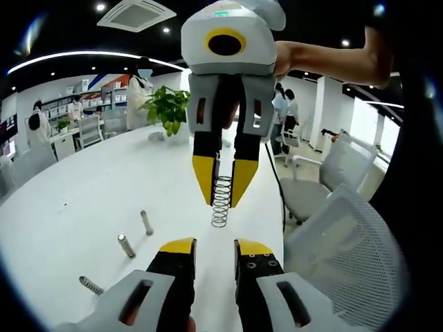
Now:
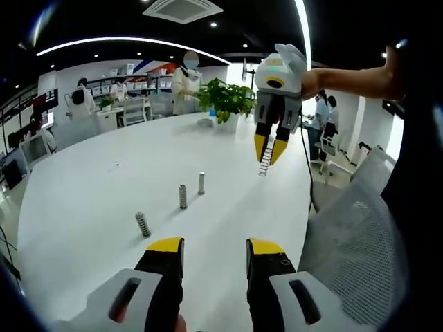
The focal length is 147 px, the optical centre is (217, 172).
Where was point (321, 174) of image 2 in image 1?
[287, 167]
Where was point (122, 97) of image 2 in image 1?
[78, 116]
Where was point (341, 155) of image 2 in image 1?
[305, 145]
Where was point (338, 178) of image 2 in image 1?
[304, 168]
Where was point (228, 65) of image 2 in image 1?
[181, 71]
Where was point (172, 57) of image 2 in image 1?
[126, 68]
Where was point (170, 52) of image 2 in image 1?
[124, 64]
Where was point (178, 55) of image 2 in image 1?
[131, 66]
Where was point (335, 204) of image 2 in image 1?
[315, 221]
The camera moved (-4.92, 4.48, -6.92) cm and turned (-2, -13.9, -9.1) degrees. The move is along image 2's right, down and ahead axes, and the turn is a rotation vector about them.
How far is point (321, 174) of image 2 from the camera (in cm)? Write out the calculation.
In image 1: (287, 167)
Lens distortion: too large to triangulate
Estimated depth ≈ 235.9 cm
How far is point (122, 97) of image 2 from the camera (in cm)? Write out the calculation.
In image 1: (78, 116)
Lens distortion: too large to triangulate
Estimated depth ≈ 320.1 cm
